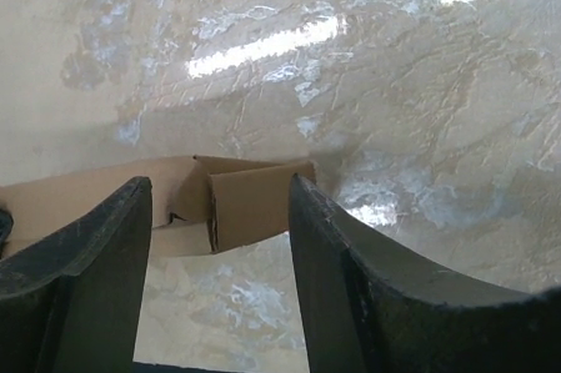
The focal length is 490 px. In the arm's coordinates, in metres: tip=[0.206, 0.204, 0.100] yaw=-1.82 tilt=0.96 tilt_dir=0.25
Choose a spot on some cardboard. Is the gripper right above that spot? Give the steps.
Cardboard: pixel (216, 203)
Going straight down, the gripper lands at: (271, 174)
Offset right in the picture ≈ -0.006 m
Offset up in the picture ≈ -0.007 m
Picture right, in the arm's axes = (cos(yaw), sin(yaw)) = (cos(-1.82), sin(-1.82)) = (-0.247, -0.969)
Picture up, in the arm's axes = (-sin(yaw), cos(yaw)) = (0.969, -0.247)
Move = offset right × picture right + offset up × picture up = -0.006 × (-0.247, -0.969) + (-0.007) × (0.969, -0.247) = (-0.005, 0.008) m
New position = tip + move = (0.206, 0.204) + (-0.005, 0.008) = (0.201, 0.212) m
Distance to move = √((-0.005)² + 0.008²) = 0.009 m
Lined up (within 0.02 m)? 0.009 < 0.02, so yes
